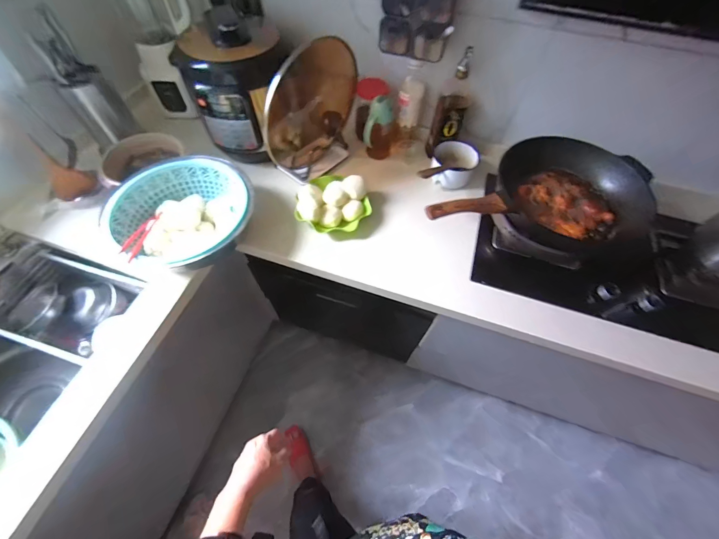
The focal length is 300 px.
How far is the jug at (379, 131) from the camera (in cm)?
93.7
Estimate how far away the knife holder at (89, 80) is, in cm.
82.8
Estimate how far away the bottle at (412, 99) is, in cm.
92.3
